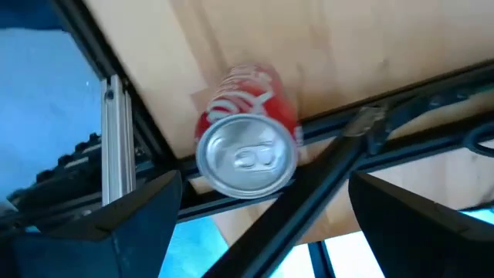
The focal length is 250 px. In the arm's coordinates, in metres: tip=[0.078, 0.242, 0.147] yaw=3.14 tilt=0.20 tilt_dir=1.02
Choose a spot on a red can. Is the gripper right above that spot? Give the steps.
Red can: at (247, 147)
Where the gripper would land: (272, 142)
Gap right in the picture ≈ -0.014 m
Gap up in the picture ≈ -0.003 m
Picture right, in the arm's axes = (cos(yaw), sin(yaw)) = (cos(3.14), sin(3.14)) = (-1.000, 0.002)
Picture up, in the arm's axes = (-sin(yaw), cos(yaw)) = (-0.002, -1.000)
Move = gap right · picture right + gap up · picture up = -0.014 · (-1.000, 0.002) + (-0.003) · (-0.002, -1.000) = (0.014, 0.003) m
Goal = tip + move = (0.078, 0.242) + (0.014, 0.003) = (0.092, 0.245) m
Length of the move = √(0.014² + 0.003²) = 0.014 m
Lined up (within 0.02 m)? 0.014 < 0.02, so yes
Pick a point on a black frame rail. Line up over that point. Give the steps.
Black frame rail: at (309, 192)
Where the gripper would land: (272, 142)
Gap right in the picture ≈ 0.026 m
Gap up in the picture ≈ -0.038 m
Picture right, in the arm's axes = (cos(yaw), sin(yaw)) = (cos(3.14), sin(3.14)) = (-1.000, 0.002)
Picture up, in the arm's axes = (-sin(yaw), cos(yaw)) = (-0.002, -1.000)
Move = gap right · picture right + gap up · picture up = 0.026 · (-1.000, 0.002) + (-0.038) · (-0.002, -1.000) = (-0.026, 0.038) m
Goal = tip + move = (0.078, 0.242) + (-0.026, 0.038) = (0.052, 0.280) m
Length of the move = √((-0.026)² + 0.038²) = 0.046 m
Lined up before the move (within 0.02 m)? 0.046 ≥ 0.02, so no
